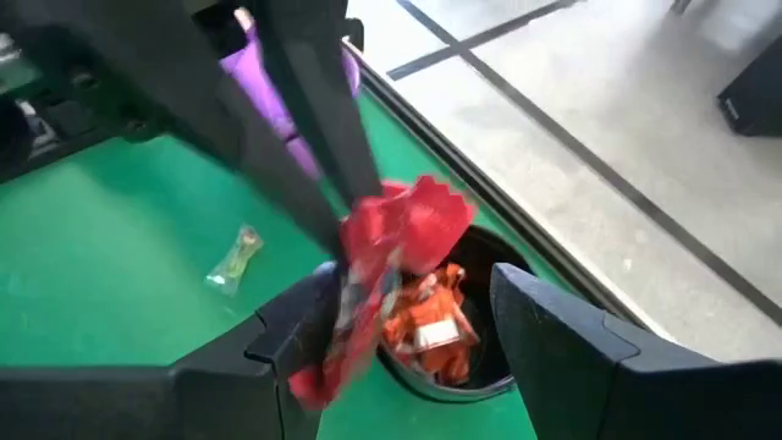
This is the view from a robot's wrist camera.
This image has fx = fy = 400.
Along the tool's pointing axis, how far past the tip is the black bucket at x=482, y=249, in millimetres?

240 millimetres or so.

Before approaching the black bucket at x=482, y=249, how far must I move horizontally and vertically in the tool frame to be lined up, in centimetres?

Shift 7.6 centimetres to the right and 10.2 centimetres down.

